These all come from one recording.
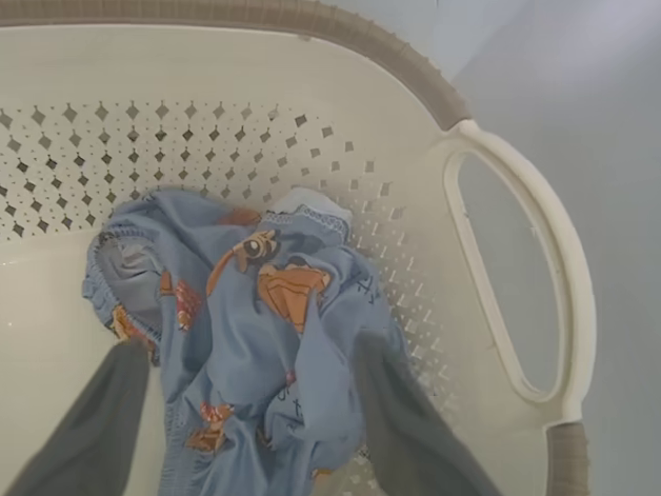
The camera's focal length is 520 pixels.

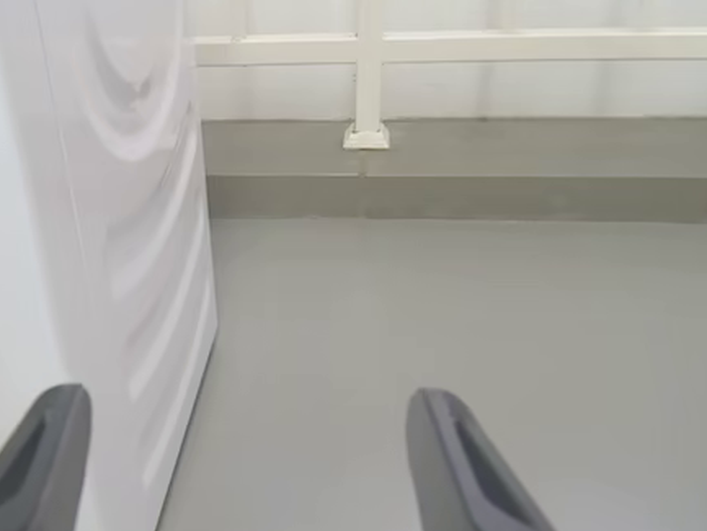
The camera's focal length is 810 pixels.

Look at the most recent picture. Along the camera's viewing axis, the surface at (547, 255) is 118.8 cm out.
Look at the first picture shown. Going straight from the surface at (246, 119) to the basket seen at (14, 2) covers 10.5 cm.
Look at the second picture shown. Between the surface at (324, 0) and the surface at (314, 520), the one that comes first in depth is the surface at (314, 520).
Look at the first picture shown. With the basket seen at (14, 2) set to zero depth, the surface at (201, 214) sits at 11.1 cm.
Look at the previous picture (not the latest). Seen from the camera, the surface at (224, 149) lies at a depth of 25.9 cm.
